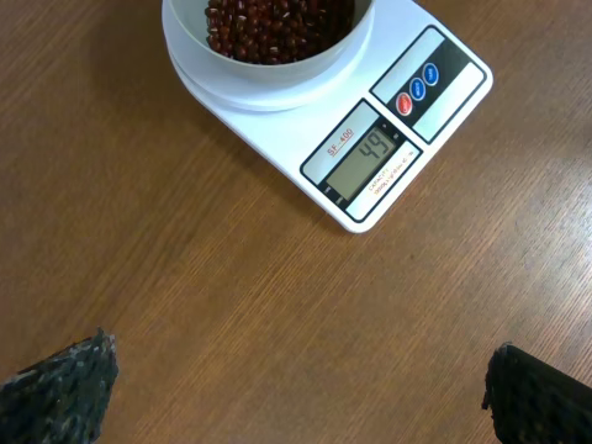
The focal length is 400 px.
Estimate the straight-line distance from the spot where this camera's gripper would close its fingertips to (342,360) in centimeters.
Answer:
18.8

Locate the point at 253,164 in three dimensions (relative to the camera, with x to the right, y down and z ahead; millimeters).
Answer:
(-31, -42, 295)

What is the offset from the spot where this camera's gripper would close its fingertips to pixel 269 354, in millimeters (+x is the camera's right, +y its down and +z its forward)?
(-20, 57, 179)

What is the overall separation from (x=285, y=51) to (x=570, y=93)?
0.214 meters

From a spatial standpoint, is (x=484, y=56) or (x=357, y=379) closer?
(x=357, y=379)

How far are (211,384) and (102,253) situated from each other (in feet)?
0.397

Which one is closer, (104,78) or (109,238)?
(109,238)

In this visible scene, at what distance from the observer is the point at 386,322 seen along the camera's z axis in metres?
0.273

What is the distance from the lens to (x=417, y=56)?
278mm

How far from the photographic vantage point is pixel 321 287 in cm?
27.9

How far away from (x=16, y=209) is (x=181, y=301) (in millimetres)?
144

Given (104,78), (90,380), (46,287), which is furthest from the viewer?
(104,78)

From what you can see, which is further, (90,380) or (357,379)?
(357,379)

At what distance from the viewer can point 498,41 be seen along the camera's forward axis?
0.980ft

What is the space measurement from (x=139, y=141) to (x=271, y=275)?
142mm

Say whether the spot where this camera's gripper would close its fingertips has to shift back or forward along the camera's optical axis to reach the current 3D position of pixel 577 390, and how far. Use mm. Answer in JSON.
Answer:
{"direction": "back", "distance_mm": 26}

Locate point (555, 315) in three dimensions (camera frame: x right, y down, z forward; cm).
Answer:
(17.8, 6.4, 26.7)

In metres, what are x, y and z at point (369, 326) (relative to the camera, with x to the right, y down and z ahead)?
(0.050, 0.071, 0.273)

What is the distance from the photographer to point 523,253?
0.899 feet

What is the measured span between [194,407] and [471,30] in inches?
13.45

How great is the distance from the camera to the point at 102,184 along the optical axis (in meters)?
0.300

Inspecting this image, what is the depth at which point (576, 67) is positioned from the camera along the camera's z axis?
11.51 inches

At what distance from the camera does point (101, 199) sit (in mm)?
298

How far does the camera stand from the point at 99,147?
0.998ft

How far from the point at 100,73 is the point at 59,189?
0.312 feet

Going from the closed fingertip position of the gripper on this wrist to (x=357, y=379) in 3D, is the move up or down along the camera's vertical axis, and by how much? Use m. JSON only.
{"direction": "down", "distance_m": 0.072}

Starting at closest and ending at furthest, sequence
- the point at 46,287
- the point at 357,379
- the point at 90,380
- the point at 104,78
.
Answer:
the point at 90,380, the point at 357,379, the point at 46,287, the point at 104,78
